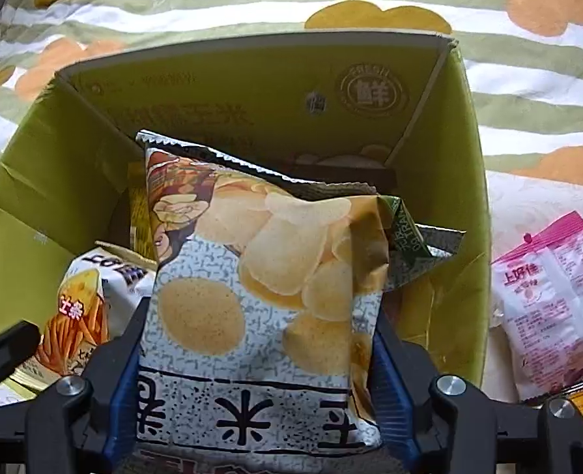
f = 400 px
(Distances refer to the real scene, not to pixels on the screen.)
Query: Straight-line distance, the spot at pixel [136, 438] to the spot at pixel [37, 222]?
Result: 0.262 meters
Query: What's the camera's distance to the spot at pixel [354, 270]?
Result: 0.101 meters
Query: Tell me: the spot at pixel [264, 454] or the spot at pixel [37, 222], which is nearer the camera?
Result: the spot at pixel [264, 454]
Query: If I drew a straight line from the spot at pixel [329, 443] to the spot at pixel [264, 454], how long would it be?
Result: 0.015 meters
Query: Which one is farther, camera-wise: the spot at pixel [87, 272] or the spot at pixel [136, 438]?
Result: the spot at pixel [87, 272]
